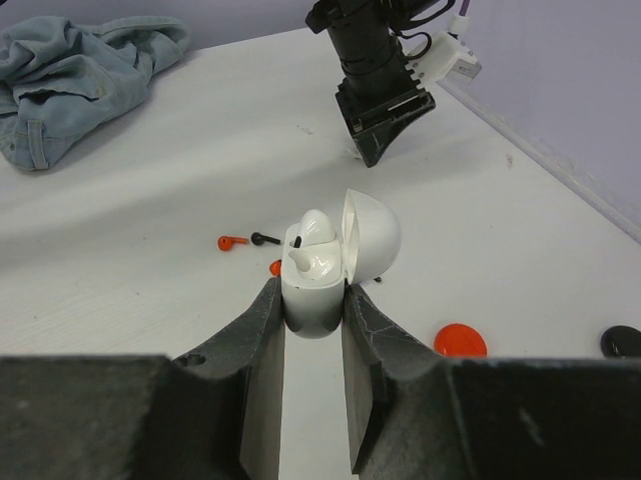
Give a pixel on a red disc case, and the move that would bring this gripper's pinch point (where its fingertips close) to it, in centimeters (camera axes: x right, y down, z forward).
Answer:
(461, 342), offset (13.5, 7.9, 21.8)

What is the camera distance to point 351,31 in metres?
0.36

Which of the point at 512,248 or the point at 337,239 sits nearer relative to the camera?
the point at 337,239

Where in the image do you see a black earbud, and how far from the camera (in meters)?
(264,238), 0.431 meters

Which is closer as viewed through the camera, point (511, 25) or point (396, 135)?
point (396, 135)

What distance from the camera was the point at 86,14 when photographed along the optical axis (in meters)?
0.58

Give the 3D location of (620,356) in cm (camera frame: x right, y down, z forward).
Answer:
(29.3, 11.2, 37.7)

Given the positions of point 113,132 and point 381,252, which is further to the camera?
point 113,132

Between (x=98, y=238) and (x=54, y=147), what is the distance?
138 mm

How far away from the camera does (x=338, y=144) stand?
0.55 meters

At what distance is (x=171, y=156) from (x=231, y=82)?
0.608ft

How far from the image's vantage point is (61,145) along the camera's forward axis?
467 mm

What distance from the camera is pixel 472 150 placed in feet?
1.86

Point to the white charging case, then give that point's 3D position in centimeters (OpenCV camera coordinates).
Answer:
[317,289], at (-0.1, 1.5, 11.8)

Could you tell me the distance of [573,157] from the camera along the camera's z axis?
1.721ft

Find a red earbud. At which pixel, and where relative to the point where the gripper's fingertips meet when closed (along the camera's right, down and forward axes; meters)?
[232,241], offset (-0.094, -0.017, 0.281)

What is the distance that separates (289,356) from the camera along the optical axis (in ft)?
1.19

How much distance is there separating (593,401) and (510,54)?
2.074ft

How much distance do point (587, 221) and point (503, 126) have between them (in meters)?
0.19

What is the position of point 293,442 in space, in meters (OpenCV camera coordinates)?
(-0.022, 0.166, 0.320)

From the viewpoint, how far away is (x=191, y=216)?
0.45 meters
